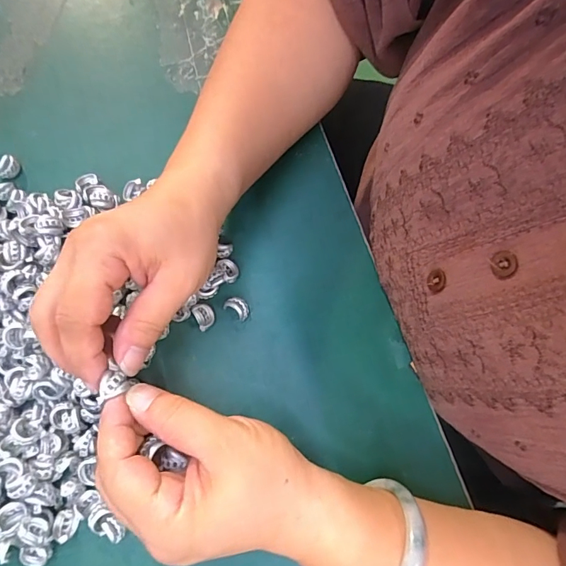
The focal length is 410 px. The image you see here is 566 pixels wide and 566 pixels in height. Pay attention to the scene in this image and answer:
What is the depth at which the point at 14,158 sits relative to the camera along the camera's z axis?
1.028 ft

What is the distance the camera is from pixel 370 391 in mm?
281

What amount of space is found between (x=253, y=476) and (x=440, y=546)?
110mm

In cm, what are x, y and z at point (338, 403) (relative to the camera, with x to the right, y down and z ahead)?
(3.8, 8.2, 27.9)

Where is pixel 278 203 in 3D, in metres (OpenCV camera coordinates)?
(-0.004, -0.060, 0.311)

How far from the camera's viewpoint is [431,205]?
23.0 cm

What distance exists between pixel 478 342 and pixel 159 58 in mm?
319

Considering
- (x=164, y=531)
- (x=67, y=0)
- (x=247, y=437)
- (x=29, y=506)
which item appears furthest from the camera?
(x=67, y=0)

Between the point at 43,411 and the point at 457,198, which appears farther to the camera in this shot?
the point at 43,411

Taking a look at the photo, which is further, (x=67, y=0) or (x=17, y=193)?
(x=67, y=0)

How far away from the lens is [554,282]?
184mm

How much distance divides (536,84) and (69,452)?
32.5 centimetres

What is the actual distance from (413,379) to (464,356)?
6.7cm

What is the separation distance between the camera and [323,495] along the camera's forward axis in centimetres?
19.8

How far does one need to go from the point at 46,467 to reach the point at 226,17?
0.364 metres

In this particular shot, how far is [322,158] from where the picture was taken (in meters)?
0.316

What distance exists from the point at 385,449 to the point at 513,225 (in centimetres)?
16.0

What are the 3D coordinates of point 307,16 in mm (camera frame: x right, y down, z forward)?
(16, -172, 265)

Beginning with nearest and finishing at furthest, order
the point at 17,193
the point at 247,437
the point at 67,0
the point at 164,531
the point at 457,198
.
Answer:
the point at 164,531
the point at 247,437
the point at 457,198
the point at 17,193
the point at 67,0

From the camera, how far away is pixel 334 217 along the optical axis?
0.308 m

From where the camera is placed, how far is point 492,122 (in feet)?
0.641

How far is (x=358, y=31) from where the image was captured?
272 millimetres
